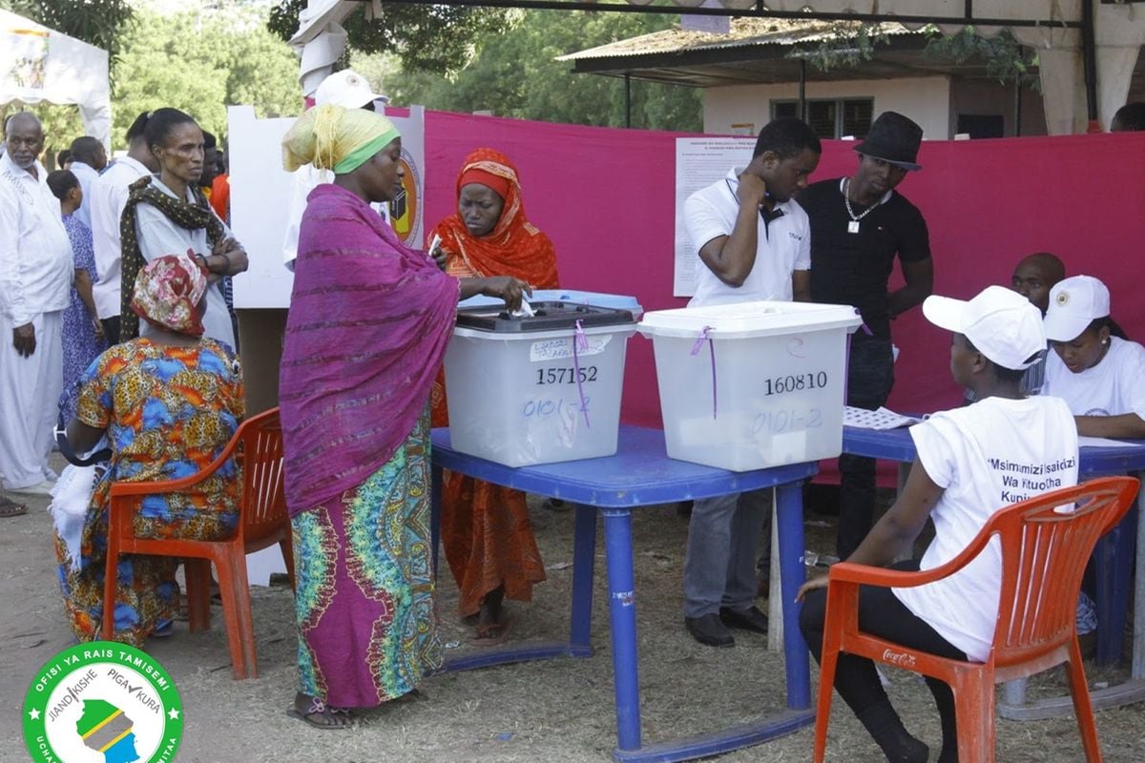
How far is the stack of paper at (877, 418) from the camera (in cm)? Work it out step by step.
Endpoints: (843, 417), (920, 419)
Physical span ~ 24.3 cm
Span in pixels = sqrt((920 - 843)**2 + (419 - 417)**2) = 77 px
Focal length ~ 1380 px
Depth = focal length * physical span / span in pixels = 1380 * 24.3 / 77 = 435.5 cm
